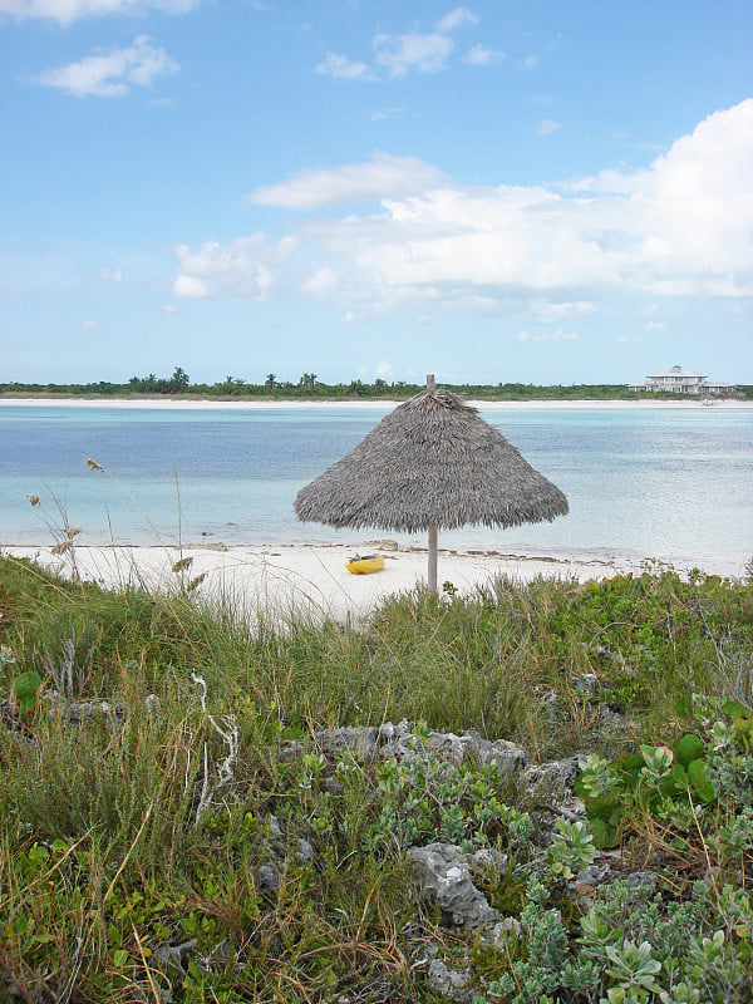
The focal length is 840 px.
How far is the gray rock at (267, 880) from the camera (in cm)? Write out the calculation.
Endpoints: (267, 863), (267, 893)
Physical size ≈ 8.4 cm
Apparent size = 893 - 863 = 30 px
Distance from the camera = focal length · physical size / apparent size = 840 · 8.4 / 30 = 235.2 cm
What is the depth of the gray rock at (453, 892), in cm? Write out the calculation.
Endpoints: (427, 844), (475, 929)
Physical size ≈ 25.1 cm
Apparent size = √((475 - 427)² + (929 - 844)²) = 98 px
Distance from the camera = focal length · physical size / apparent size = 840 · 25.1 / 98 = 215.1 cm
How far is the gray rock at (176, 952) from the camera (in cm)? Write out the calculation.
Endpoints: (150, 959), (196, 949)
Physical size ≈ 11.1 cm
Apparent size = √((196 - 150)² + (959 - 949)²) = 47 px
Distance from the camera = focal length · physical size / apparent size = 840 · 11.1 / 47 = 198.4 cm
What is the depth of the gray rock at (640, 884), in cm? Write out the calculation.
Endpoints: (626, 884), (657, 884)
Physical size ≈ 8.2 cm
Apparent size = 657 - 626 = 31 px
Distance from the camera = focal length · physical size / apparent size = 840 · 8.2 / 31 = 222.2 cm
